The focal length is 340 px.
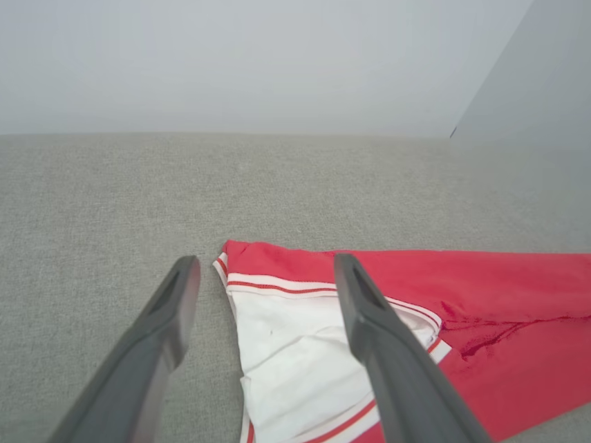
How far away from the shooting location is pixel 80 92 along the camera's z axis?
0.488 metres

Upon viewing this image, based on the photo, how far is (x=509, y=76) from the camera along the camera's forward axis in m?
0.759

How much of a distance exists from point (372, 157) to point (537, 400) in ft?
0.989

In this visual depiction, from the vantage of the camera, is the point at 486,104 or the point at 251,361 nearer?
the point at 251,361

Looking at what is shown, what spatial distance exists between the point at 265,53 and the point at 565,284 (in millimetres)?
500

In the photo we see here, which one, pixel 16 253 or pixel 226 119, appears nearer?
pixel 16 253

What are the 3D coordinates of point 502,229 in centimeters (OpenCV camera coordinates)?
(23.4, 0.8, 39.7)

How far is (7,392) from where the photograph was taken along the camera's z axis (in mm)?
195

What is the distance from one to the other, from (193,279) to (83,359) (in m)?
0.180

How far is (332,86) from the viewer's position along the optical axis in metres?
0.621

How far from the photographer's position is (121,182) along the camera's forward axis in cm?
33.4

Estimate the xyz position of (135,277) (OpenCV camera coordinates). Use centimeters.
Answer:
(-12.6, 4.5, 26.2)

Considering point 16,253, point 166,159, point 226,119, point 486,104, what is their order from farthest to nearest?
point 486,104
point 226,119
point 166,159
point 16,253

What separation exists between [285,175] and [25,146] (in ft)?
0.968

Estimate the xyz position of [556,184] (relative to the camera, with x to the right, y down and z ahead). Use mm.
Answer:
(381, -54, 509)

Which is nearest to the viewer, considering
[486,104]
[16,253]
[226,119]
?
[16,253]

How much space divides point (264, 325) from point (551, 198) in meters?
0.446

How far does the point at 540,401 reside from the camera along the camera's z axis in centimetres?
27.3

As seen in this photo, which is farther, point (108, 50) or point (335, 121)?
point (335, 121)

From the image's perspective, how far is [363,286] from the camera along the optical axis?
89mm

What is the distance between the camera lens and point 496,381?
0.269 m

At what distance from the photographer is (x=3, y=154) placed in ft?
1.108

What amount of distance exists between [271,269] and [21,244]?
20.7cm
